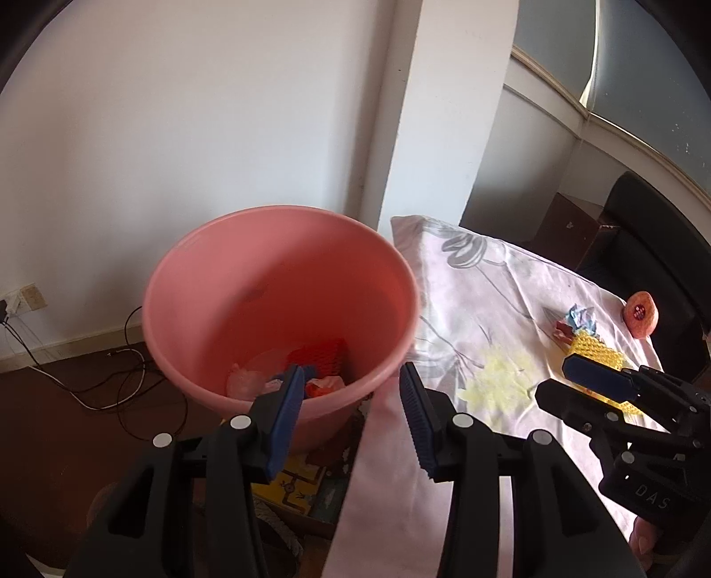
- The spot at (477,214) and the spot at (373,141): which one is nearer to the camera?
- The spot at (373,141).
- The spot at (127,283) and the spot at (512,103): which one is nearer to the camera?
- The spot at (127,283).
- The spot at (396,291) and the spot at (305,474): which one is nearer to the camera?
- The spot at (396,291).
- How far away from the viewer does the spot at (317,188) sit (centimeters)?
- 61.4 cm.
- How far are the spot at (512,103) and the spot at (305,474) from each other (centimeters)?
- 123.7 cm.
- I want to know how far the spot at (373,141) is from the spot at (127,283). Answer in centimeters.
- 71.8 cm.
